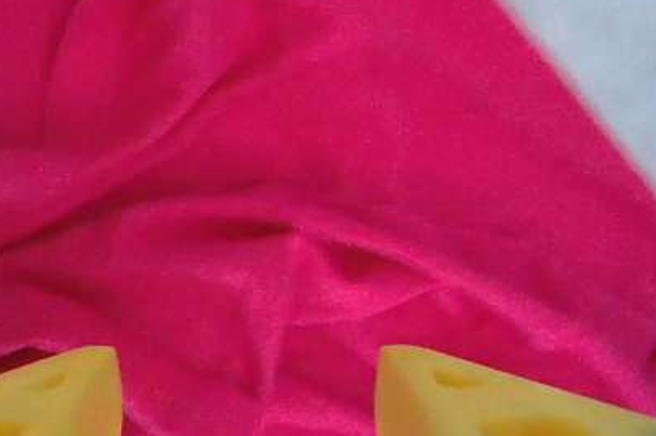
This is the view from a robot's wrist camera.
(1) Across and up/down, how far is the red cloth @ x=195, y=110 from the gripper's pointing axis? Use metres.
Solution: 0.017 metres to the left; 0.022 metres down.
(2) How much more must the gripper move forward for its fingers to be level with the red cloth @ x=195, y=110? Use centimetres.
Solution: 14.6 centimetres.
